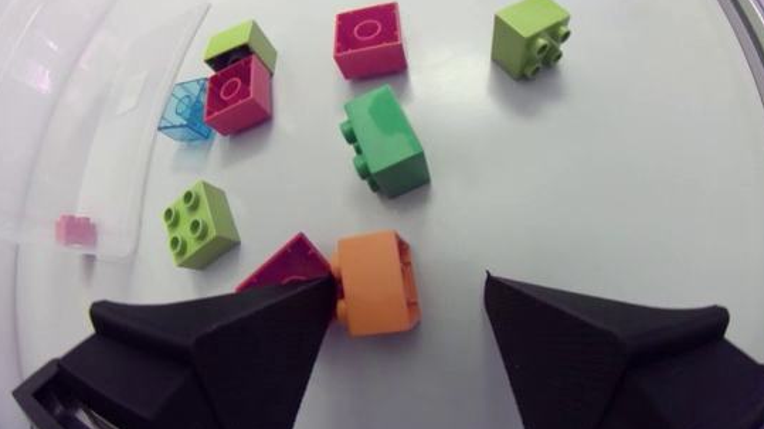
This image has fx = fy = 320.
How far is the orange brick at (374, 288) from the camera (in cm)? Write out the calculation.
True span ≈ 3.0 cm
Edge pixels: (368, 234), (380, 335)
Span in the image = √((380 - 368)² + (335 - 234)²) = 102 px
Depth = focal length × true span / span in the image = 320 × 3.0 / 102 = 9.4 cm
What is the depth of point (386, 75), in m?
0.15
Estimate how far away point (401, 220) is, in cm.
13.2
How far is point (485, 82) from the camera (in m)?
0.14
